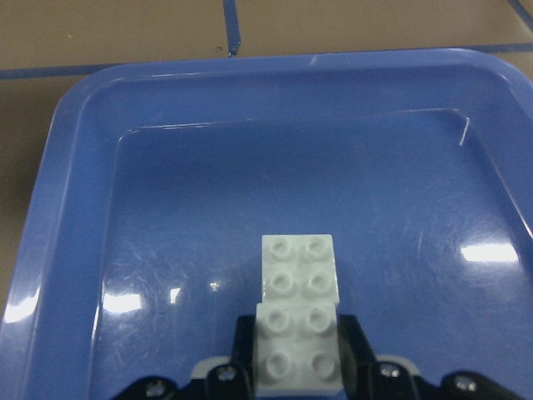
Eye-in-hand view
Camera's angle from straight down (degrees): 33
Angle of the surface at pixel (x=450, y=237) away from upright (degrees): 90
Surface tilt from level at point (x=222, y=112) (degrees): 75
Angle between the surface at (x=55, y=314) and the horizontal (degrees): 75
